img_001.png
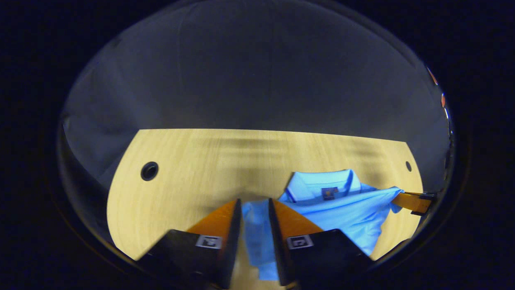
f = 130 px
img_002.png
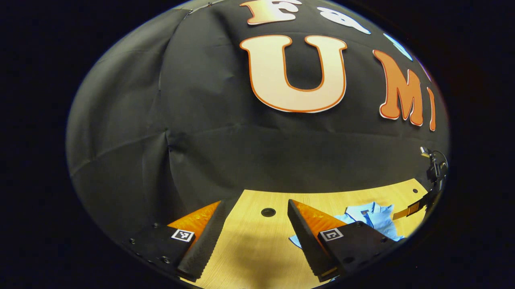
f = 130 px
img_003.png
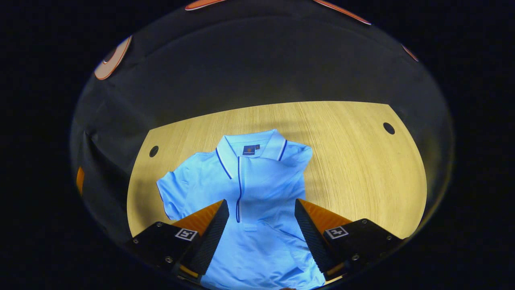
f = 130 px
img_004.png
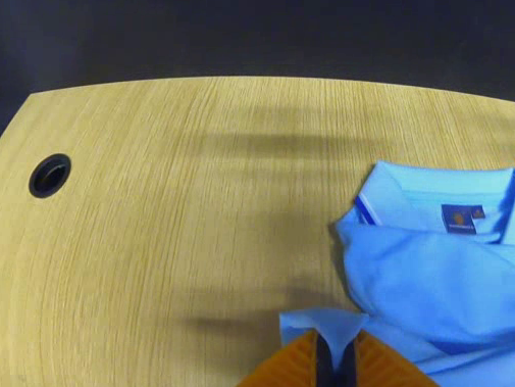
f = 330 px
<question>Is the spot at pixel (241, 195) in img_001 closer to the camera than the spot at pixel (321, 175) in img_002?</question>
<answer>Yes</answer>
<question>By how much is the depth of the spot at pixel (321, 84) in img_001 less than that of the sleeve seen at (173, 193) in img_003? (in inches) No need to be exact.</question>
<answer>4 in</answer>
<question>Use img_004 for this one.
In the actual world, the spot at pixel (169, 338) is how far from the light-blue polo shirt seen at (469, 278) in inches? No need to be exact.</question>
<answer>8 in</answer>
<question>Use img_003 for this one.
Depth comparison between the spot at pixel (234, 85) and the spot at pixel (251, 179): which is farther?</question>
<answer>The spot at pixel (234, 85)</answer>
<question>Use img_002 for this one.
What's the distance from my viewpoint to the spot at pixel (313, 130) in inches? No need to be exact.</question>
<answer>15 in</answer>
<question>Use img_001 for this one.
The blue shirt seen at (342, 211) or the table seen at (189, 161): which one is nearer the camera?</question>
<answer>The blue shirt</answer>
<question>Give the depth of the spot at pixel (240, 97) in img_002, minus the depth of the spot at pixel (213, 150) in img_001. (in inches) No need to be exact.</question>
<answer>5 in</answer>
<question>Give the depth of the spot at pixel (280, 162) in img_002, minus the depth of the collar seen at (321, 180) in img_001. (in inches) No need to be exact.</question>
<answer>11 in</answer>
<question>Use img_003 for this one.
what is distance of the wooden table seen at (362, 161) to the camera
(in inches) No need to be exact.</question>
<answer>9 in</answer>
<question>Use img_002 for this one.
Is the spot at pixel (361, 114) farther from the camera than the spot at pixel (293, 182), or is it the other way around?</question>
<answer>The spot at pixel (293, 182)</answer>
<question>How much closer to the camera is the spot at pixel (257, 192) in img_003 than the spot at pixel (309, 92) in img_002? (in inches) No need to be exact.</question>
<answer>3 in</answer>
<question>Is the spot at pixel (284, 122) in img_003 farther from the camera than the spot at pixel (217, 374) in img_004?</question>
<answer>Yes</answer>
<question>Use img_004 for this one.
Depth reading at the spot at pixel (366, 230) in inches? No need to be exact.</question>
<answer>8 in</answer>
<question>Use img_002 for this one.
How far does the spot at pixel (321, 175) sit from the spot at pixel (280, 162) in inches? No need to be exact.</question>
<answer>7 in</answer>
